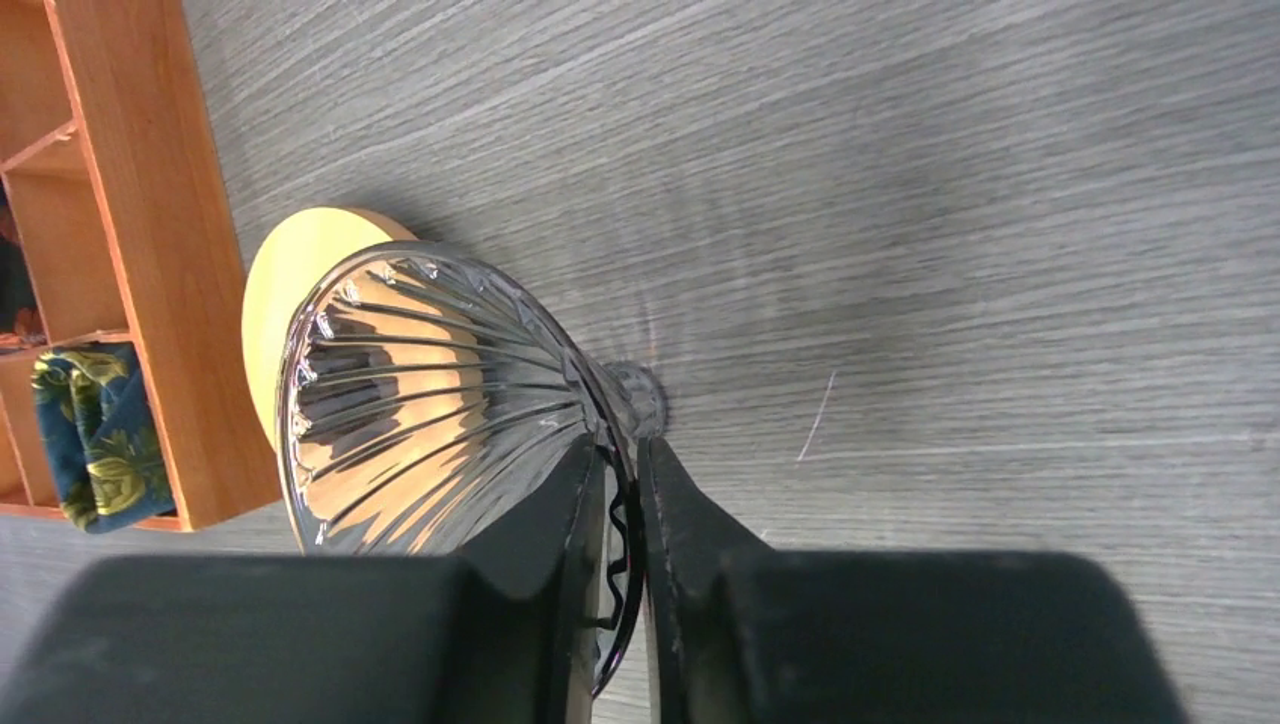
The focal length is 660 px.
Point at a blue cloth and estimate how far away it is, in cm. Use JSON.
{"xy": [109, 421], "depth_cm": 25.8}
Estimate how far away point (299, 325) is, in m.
0.159
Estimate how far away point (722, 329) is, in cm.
19.0
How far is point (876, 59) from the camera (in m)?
0.158
